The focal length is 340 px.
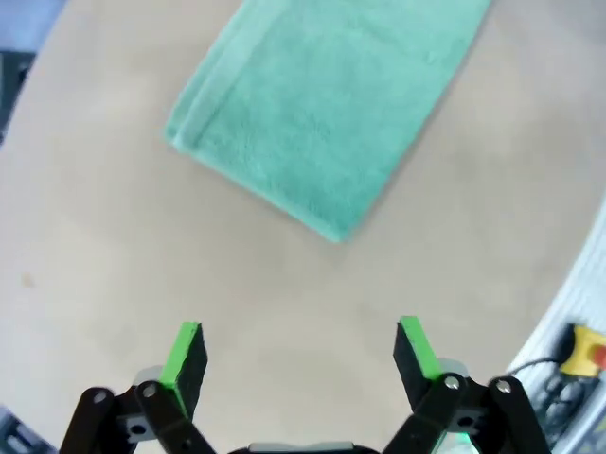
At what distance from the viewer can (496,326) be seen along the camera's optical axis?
0.295 meters

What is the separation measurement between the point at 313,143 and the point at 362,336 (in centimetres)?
17.1

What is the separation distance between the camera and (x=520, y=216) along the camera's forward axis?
27.5 centimetres

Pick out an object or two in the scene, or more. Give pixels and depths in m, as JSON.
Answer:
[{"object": "towel", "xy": [327, 108], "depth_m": 0.258}]

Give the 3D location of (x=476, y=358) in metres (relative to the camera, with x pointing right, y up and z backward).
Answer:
(0.177, -0.128, -0.301)

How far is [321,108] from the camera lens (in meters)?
0.258

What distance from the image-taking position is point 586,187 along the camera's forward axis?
0.883ft

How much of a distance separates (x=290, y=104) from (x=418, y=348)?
20.9 cm

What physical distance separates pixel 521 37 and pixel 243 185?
29.8 cm

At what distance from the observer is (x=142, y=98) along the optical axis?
255 millimetres

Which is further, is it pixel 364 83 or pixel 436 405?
pixel 364 83

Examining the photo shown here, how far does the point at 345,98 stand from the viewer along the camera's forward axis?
25.6 cm

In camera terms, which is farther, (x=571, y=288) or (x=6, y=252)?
(x=571, y=288)

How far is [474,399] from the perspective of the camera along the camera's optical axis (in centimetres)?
9.2

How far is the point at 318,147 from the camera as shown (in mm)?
264

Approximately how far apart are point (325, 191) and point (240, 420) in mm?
241

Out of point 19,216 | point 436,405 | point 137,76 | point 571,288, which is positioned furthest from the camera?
point 571,288

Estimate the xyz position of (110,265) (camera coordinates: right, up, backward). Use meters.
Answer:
(-0.175, -0.030, -0.280)
